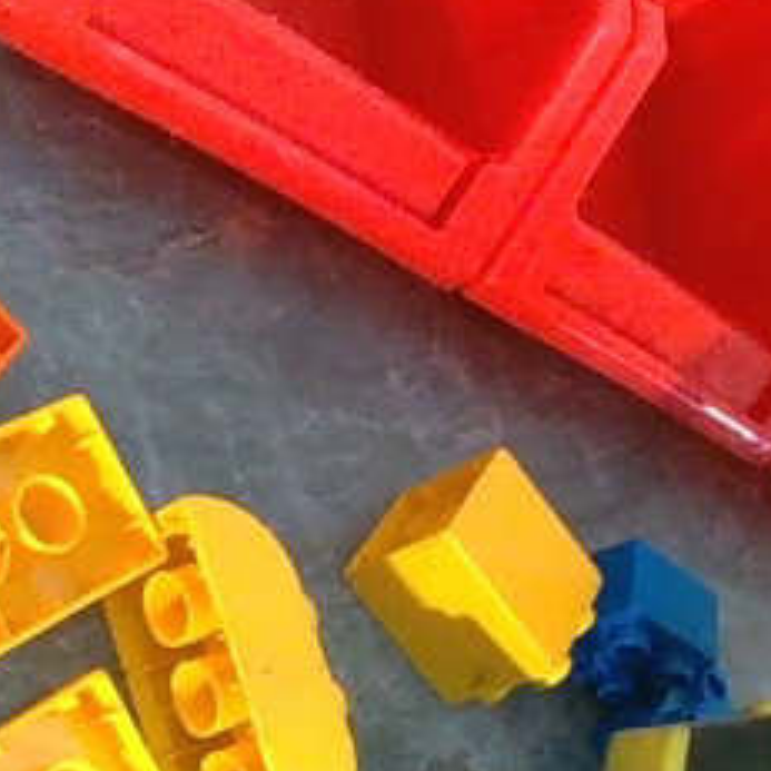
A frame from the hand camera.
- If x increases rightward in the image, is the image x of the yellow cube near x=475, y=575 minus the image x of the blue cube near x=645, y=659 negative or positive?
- negative
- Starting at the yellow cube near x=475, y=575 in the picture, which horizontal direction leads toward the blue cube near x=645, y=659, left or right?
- right
